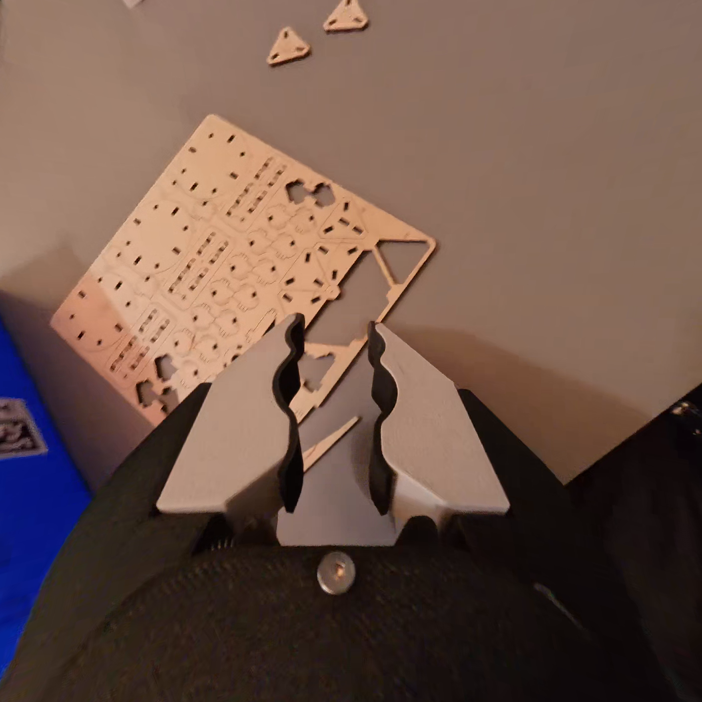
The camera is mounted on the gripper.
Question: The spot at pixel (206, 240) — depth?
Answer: 20.4 cm

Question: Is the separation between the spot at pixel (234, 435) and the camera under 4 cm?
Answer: No

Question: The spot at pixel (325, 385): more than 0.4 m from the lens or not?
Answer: No

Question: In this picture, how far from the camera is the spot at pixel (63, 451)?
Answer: 19.1 cm

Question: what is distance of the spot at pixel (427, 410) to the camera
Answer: 8.7 cm

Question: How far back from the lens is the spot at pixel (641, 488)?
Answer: 20.1 cm

